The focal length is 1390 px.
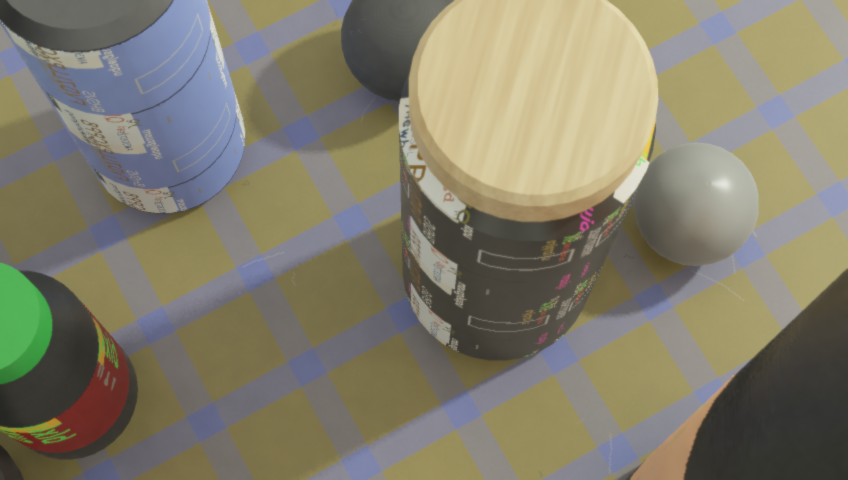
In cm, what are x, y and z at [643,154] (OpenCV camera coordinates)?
(5.2, -2.0, 33.1)

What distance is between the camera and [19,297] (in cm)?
35.7

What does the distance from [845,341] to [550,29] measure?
0.439 ft

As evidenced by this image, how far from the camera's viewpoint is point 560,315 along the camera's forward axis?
1.347 ft

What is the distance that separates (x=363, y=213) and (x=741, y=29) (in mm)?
149

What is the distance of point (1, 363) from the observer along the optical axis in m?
0.352

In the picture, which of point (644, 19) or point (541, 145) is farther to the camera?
point (644, 19)

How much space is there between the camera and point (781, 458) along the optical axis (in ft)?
0.692

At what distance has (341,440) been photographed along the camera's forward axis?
0.446 meters

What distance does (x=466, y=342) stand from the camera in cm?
43.3

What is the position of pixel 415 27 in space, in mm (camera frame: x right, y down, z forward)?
(-3, -68, 444)

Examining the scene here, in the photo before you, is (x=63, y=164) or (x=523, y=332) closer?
(x=523, y=332)

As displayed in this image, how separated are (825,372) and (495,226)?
127 mm

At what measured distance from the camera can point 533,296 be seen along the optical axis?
0.375 meters

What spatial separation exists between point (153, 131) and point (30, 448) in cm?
11.2

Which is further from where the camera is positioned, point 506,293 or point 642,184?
point 642,184

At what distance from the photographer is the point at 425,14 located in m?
0.446
